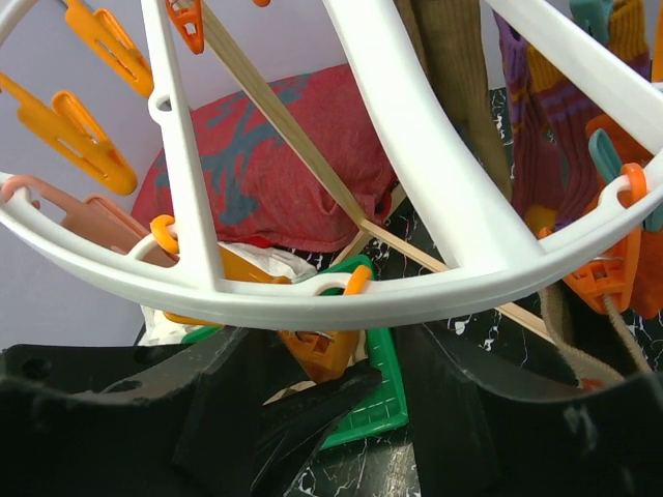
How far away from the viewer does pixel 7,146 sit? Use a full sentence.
The estimated depth of pixel 7,146 from the camera is 0.724 m.
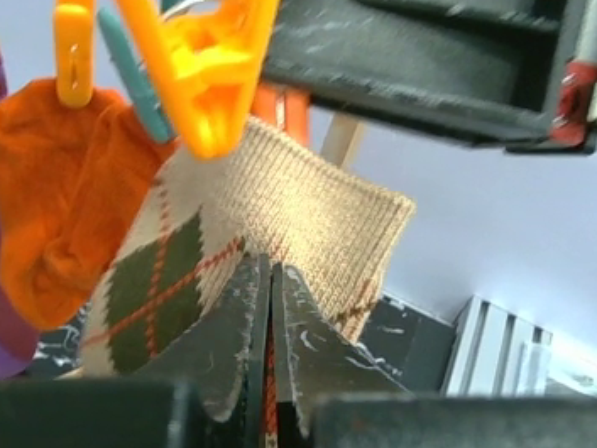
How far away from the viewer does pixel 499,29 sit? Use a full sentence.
The estimated depth of pixel 499,29 from the camera is 0.155 m.
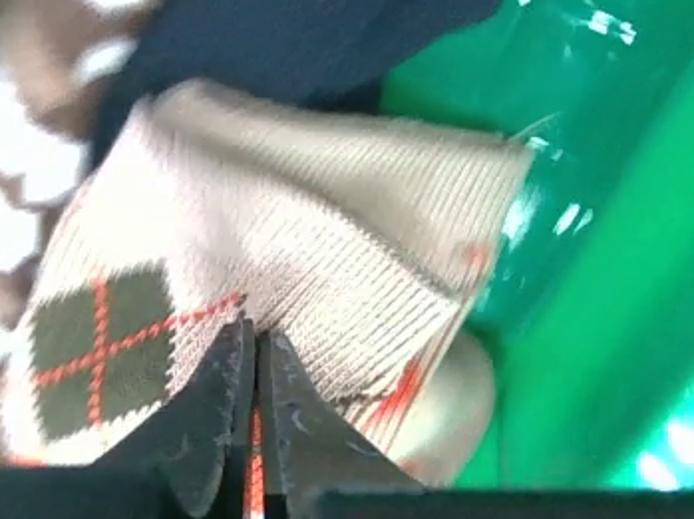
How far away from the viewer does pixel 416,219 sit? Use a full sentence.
The estimated depth of pixel 416,219 from the camera is 0.144 m.
